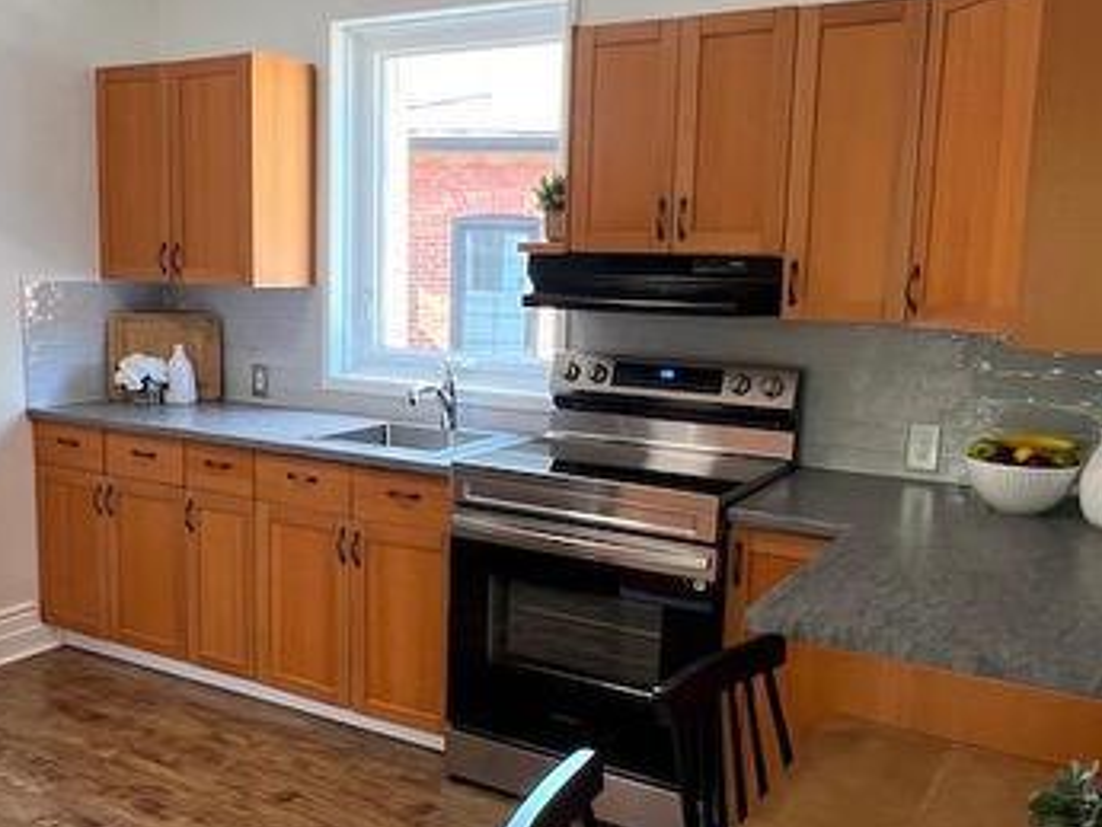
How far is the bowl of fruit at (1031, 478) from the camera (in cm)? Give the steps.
Edge pixels: (966, 472), (1080, 472)
Real size ~ 26.8 cm
Size in pixels = 1080 - 966 = 114 px
Focal length ~ 1090 px
Depth = focal length * real size / size in pixels = 1090 * 26.8 / 114 = 256.2 cm
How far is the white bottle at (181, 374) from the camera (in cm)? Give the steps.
Edge pixels: (182, 343), (178, 405)
Real size ~ 24.1 cm
Size in pixels = sqrt((182 - 178)**2 + (405 - 343)**2) = 62 px
Depth = focal length * real size / size in pixels = 1090 * 24.1 / 62 = 423.7 cm
